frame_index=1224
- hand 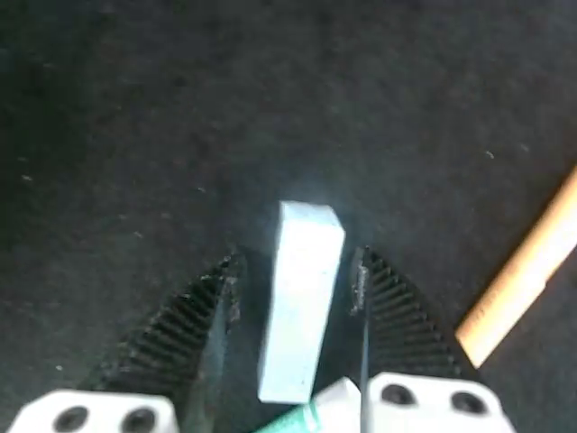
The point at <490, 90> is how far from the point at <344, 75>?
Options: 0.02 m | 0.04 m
0.04 m

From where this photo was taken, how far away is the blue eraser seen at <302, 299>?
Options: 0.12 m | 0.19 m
0.12 m

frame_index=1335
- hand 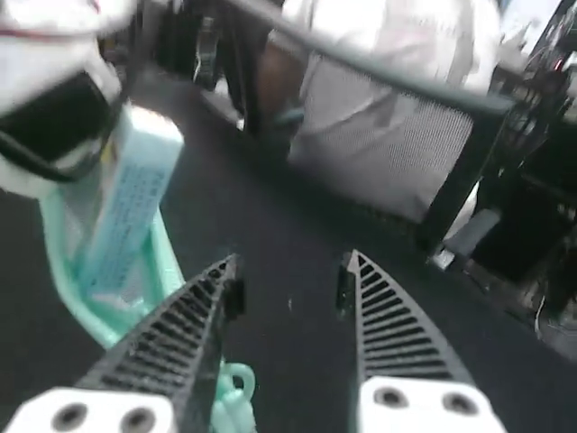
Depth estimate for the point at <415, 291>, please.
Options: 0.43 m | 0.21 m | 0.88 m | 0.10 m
0.43 m

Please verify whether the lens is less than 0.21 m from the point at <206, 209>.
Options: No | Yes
No

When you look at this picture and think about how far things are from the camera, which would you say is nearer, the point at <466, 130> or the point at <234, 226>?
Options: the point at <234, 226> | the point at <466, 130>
the point at <234, 226>

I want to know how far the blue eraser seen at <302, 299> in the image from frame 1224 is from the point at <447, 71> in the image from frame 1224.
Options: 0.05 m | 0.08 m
0.08 m

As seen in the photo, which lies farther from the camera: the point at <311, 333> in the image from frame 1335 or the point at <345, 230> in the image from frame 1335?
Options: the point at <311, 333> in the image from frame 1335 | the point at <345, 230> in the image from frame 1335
the point at <345, 230> in the image from frame 1335

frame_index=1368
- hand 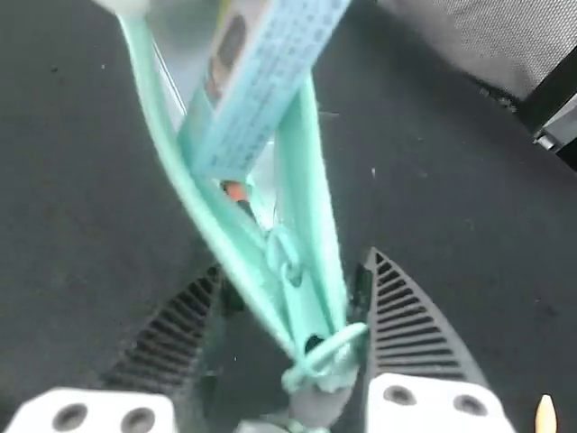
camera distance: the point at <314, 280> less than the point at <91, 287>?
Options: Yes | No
Yes

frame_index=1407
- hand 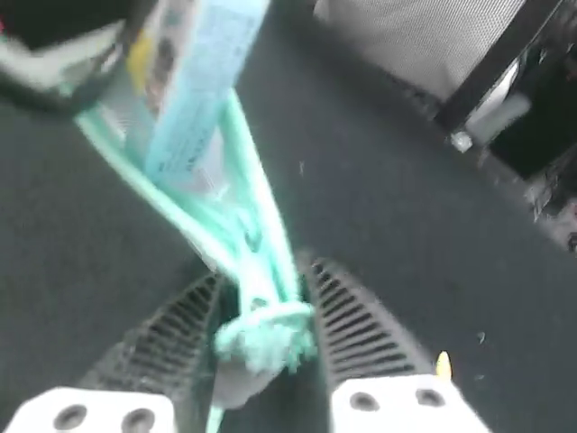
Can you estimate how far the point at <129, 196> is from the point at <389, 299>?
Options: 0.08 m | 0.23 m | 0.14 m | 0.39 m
0.23 m

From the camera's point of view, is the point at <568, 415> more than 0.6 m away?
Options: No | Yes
No

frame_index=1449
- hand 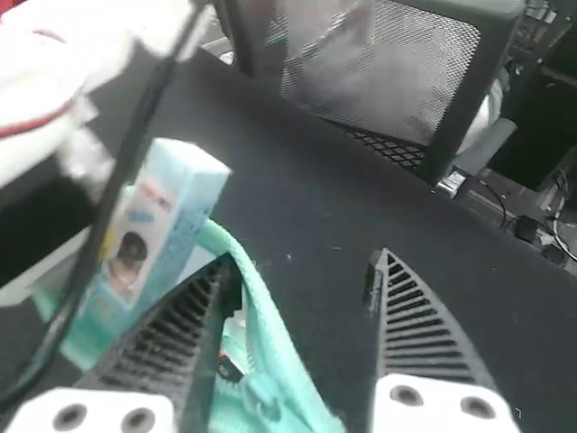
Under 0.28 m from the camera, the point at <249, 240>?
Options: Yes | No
No

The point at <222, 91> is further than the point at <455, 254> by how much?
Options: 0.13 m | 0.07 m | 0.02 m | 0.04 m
0.13 m

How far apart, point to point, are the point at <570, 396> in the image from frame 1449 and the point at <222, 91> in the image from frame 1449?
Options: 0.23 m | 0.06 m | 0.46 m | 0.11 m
0.46 m

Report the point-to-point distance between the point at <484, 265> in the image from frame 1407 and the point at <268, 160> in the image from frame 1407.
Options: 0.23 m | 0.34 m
0.23 m

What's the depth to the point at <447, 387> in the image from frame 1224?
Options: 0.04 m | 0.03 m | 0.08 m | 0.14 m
0.08 m

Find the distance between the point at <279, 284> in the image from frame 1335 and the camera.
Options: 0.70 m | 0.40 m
0.40 m

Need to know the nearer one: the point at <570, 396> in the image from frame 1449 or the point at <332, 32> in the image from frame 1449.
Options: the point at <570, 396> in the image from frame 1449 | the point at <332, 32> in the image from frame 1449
the point at <570, 396> in the image from frame 1449

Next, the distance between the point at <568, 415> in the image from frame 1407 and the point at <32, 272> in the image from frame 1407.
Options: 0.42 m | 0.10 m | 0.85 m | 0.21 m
0.42 m

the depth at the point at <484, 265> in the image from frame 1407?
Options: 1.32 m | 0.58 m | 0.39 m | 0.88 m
0.39 m

